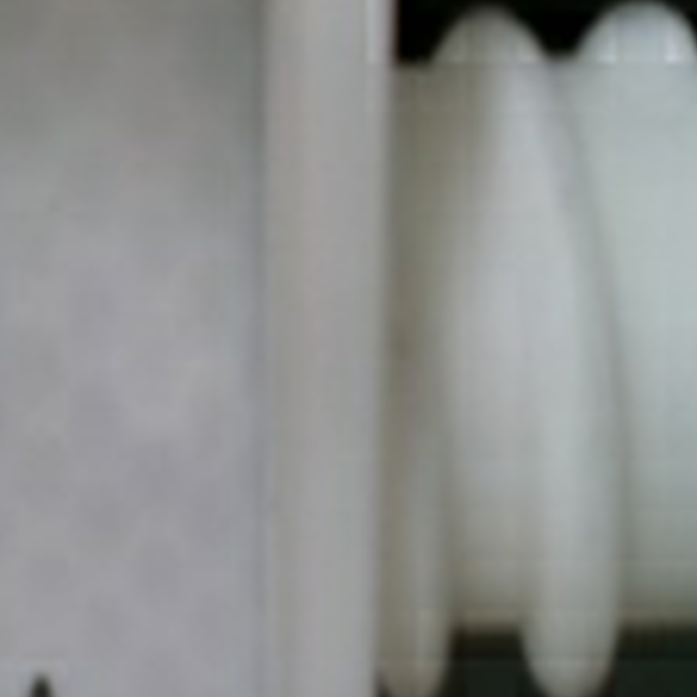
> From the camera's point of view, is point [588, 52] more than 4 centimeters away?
yes
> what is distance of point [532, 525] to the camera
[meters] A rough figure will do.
0.06 meters
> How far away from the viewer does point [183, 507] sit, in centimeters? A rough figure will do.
10 centimeters
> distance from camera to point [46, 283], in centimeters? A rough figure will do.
9 centimeters
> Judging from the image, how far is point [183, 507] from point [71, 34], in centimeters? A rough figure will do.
3 centimeters
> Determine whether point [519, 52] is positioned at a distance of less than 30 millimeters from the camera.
no
